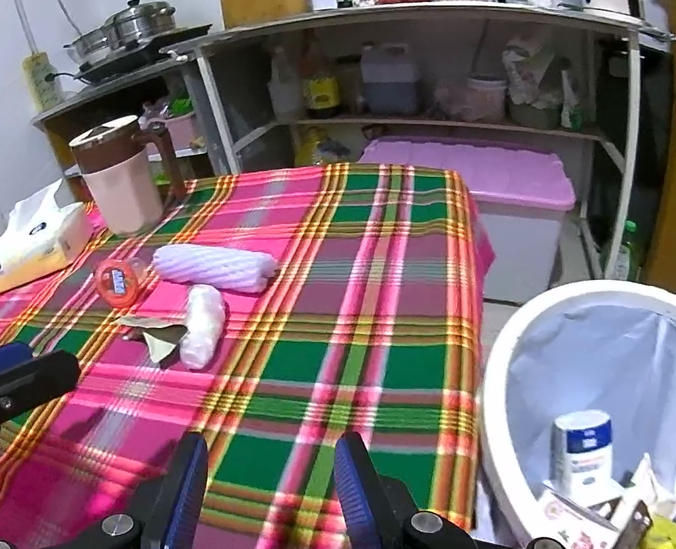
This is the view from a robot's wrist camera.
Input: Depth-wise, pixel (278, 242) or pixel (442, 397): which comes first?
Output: Pixel (442, 397).
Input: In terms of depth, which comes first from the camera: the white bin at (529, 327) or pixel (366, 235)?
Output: The white bin at (529, 327).
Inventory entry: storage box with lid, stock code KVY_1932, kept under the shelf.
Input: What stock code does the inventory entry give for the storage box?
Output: The stock code for the storage box is KVY_1932.
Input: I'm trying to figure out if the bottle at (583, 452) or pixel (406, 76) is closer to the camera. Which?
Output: The bottle at (583, 452).
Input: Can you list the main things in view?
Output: There is a table with a plaid cloth, a brown-lidded pitcher, a tissue pack, a foam net sleeve, a round red object, a lined trash bin, a lidded storage box, shelves with bottles, and some cookware.
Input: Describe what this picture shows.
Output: A robot gripper reaches over a table covered with a colourful plaid cloth and a few small items, with a trash bin beside it and cluttered shelves behind.
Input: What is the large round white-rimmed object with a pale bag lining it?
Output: A trash bin
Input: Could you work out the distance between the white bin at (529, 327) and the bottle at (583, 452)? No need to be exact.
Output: 11 cm.
